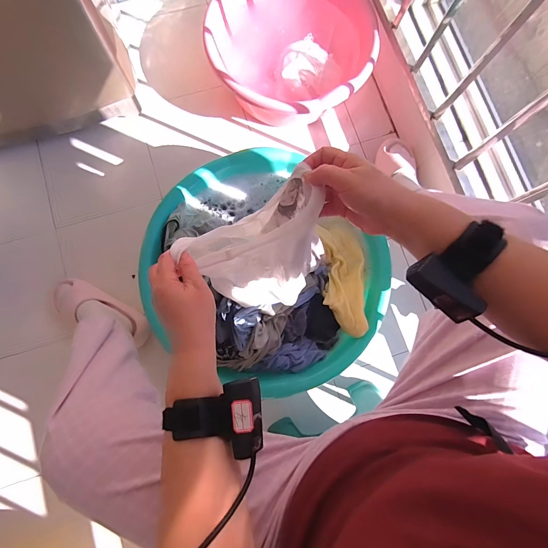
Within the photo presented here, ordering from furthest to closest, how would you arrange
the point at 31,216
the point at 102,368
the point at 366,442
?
the point at 31,216
the point at 102,368
the point at 366,442

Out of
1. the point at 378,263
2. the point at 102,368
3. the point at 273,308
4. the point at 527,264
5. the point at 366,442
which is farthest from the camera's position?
the point at 378,263

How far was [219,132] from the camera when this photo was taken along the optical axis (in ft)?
2.985

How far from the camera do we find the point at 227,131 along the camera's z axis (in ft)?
2.994

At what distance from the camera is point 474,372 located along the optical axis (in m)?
0.439

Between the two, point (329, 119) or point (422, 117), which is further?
point (329, 119)

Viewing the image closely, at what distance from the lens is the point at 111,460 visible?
37.5 centimetres

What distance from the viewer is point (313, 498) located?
1.166 ft

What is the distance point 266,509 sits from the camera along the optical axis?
1.339 feet

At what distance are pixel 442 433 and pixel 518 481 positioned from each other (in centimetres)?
16.0

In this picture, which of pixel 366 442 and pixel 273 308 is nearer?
pixel 366 442

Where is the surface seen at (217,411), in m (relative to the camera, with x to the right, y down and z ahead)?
(-0.055, 0.132, 0.306)

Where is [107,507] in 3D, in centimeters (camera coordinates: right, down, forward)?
(-19.1, 26.7, 36.4)

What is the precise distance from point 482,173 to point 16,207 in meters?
1.225

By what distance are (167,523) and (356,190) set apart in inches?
13.89

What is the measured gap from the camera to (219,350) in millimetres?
615

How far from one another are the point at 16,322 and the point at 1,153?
0.473 meters

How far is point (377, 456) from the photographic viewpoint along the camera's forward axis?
358 millimetres

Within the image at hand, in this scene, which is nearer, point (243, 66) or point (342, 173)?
point (342, 173)

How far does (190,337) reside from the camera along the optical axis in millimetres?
333

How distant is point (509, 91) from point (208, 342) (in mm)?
1237

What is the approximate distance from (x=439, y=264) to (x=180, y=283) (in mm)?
265

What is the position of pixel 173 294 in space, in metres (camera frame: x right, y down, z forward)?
(-0.109, 0.022, 0.342)
